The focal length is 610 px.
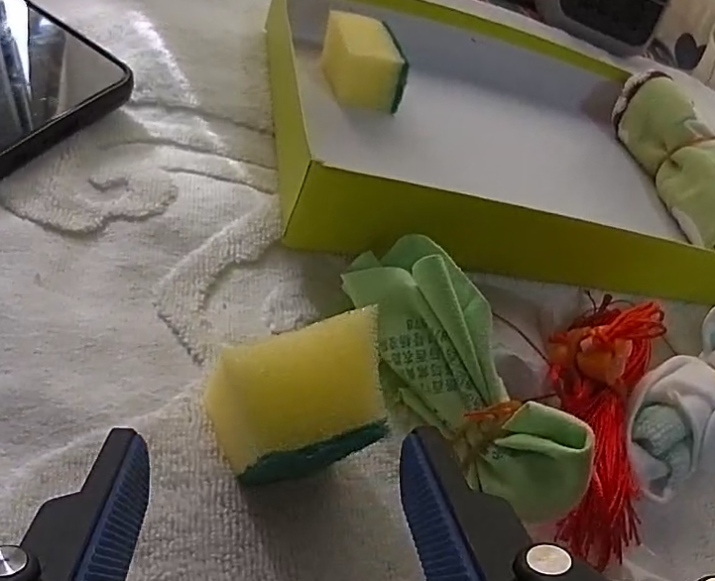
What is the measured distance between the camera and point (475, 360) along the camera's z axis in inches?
6.14

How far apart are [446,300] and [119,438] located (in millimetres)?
89

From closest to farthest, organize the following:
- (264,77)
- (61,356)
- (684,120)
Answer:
(61,356)
(264,77)
(684,120)

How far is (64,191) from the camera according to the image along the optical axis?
180mm

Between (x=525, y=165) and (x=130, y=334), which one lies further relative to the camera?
(x=525, y=165)

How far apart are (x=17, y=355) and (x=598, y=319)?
18.9 cm

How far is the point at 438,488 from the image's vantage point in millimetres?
98

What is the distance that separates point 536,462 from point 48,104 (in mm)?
192

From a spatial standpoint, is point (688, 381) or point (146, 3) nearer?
point (688, 381)

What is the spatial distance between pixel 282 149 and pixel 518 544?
15.9 centimetres

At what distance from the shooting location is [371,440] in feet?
0.422

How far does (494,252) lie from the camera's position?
20.6 centimetres

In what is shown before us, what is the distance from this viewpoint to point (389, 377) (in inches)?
7.04

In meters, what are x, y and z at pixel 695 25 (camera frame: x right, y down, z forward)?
(0.396, -0.294, 0.573)

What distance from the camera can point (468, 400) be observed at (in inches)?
6.14

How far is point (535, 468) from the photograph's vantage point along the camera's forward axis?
14.2cm

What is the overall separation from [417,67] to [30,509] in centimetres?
26.2

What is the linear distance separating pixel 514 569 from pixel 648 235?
167mm

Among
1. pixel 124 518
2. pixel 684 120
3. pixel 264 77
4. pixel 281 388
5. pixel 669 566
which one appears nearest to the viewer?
pixel 124 518

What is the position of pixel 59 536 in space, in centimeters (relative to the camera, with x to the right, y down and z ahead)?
(-4.3, 3.7, 7.7)

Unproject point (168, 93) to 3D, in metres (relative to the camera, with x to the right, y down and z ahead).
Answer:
(-0.074, -0.079, 0.226)

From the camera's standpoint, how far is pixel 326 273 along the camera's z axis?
19.7cm
